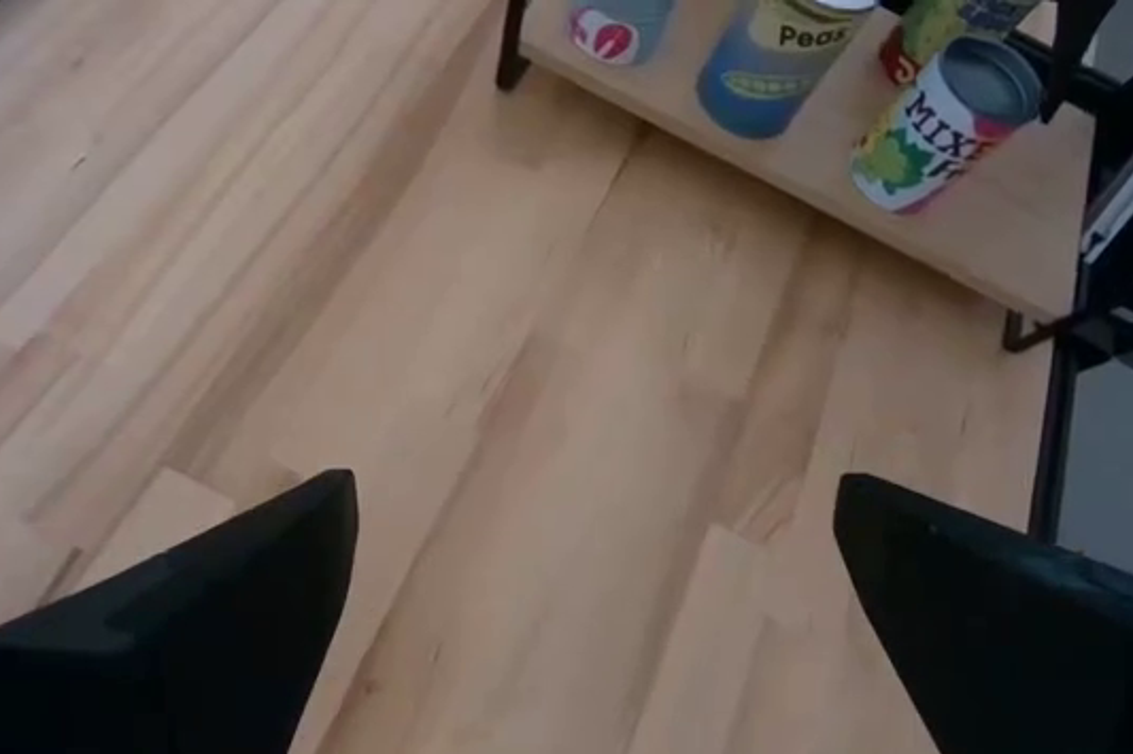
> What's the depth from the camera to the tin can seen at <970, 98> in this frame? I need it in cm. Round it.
37
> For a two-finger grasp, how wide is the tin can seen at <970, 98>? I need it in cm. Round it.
6
